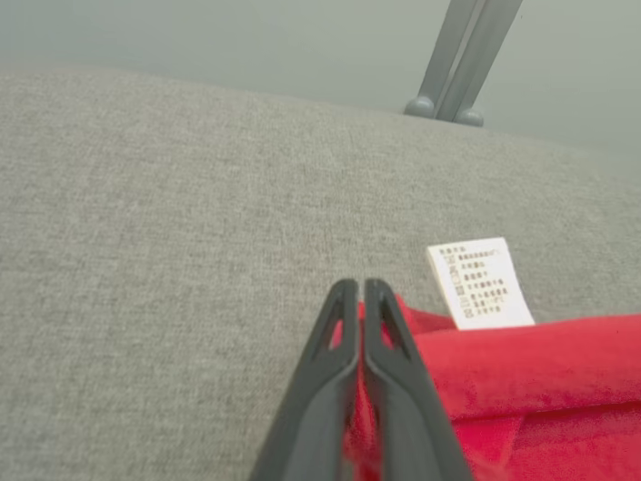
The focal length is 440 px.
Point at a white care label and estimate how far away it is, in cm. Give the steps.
Pixel: (474, 269)
Edges: (445, 298), (515, 273)
Size in pixels = sqrt((515 - 445)^2 + (298 - 273)^2) = 74 px
Physical size: about 2.2 cm
Distance from the camera = focal length * physical size / size in pixels = 440 * 2.2 / 74 = 13.1 cm
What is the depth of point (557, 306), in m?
0.180
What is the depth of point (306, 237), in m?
0.176
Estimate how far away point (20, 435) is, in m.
0.109
